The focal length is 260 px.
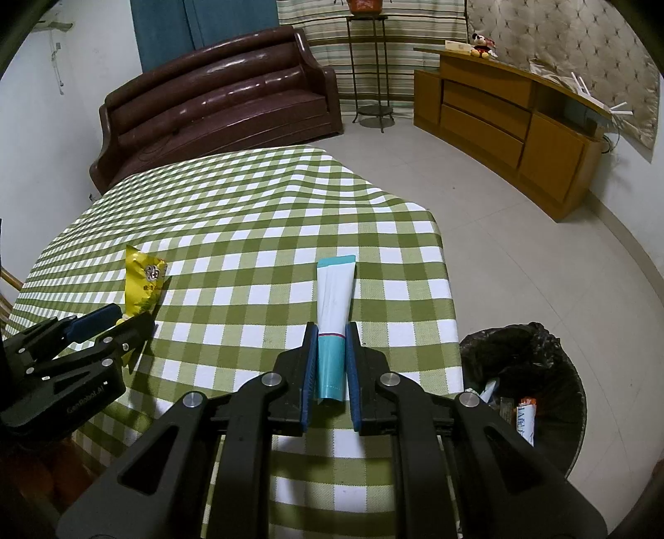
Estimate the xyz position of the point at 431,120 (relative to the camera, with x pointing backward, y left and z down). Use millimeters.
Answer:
(-1518, -709, -1054)

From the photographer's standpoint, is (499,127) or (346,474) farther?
(499,127)

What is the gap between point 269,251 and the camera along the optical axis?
0.176 metres

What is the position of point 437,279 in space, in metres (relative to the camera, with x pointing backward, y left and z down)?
(-0.145, -0.063, 0.007)

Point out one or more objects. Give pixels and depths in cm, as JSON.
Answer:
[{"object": "black plastic bag", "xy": [540, 373], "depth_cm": 18.8}, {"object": "white-and-teal squeeze tube", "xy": [334, 328], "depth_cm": 12.2}]

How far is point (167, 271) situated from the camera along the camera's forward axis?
7.09 inches

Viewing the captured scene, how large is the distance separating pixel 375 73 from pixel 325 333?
211.4 cm

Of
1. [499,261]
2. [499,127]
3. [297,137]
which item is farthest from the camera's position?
[297,137]

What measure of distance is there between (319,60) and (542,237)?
2.059 metres

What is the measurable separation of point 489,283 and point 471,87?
3.763 ft

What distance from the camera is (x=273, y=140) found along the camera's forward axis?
1553 mm

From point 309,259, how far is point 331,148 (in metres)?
1.618

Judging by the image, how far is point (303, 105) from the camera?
1456mm

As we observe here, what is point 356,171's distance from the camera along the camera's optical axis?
1348 millimetres

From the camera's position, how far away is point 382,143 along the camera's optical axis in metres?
1.561

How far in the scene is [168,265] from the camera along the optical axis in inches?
7.21

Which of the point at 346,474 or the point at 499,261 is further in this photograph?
the point at 499,261

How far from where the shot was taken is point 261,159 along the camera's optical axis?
12.75 inches
